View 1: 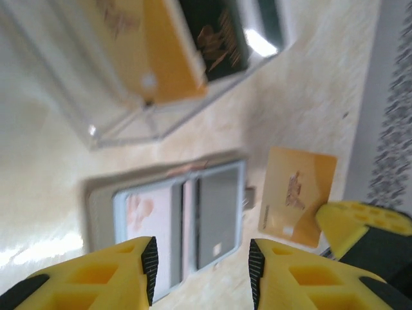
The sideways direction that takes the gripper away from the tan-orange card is left.
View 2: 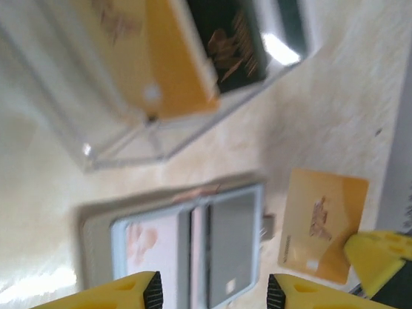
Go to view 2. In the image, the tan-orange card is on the right.
